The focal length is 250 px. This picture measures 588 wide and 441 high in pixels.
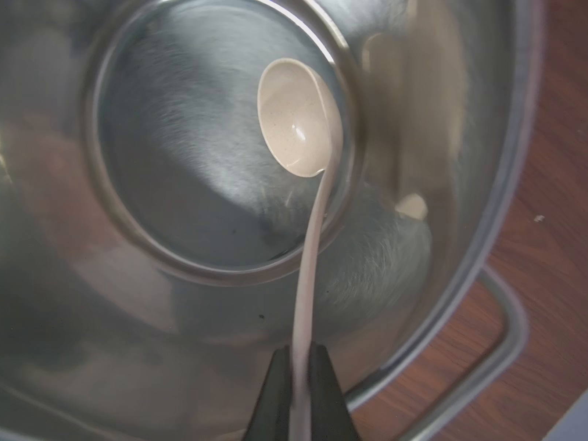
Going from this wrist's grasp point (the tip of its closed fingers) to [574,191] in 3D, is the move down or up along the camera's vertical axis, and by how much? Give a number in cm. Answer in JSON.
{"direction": "up", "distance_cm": 8.1}

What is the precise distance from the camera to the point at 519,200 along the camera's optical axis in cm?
27.5

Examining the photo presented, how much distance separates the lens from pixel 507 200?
96 millimetres

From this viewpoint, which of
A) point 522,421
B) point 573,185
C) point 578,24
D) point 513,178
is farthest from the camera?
point 522,421

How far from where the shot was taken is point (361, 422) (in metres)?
0.32

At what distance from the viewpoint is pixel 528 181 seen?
271mm

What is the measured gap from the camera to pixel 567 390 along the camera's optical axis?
1.071ft

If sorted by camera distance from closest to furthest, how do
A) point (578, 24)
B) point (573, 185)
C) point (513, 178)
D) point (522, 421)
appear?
point (513, 178)
point (578, 24)
point (573, 185)
point (522, 421)

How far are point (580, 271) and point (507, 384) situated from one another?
155 millimetres

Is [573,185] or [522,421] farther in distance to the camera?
[522,421]

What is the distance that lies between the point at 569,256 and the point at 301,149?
337 millimetres

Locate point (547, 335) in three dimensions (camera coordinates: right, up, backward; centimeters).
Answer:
(31.0, -13.2, -30.9)

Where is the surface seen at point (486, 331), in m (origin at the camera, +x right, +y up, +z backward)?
(0.232, -0.125, -0.303)

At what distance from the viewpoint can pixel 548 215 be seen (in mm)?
280

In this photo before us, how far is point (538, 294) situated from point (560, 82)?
216mm

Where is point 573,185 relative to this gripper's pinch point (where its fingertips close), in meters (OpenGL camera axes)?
(0.306, 0.087, -0.180)

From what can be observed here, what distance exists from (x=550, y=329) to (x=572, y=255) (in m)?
0.09

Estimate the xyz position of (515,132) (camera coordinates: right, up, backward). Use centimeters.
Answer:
(8.1, 3.0, -9.3)

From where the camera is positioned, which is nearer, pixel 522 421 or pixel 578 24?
pixel 578 24

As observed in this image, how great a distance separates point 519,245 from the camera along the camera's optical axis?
0.28 metres

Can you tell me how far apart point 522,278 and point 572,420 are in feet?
0.71

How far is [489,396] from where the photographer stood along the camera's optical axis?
0.32 meters

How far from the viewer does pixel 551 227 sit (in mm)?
283

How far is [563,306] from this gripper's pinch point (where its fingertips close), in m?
0.39

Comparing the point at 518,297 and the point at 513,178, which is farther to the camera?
the point at 518,297

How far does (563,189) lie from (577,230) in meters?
0.05
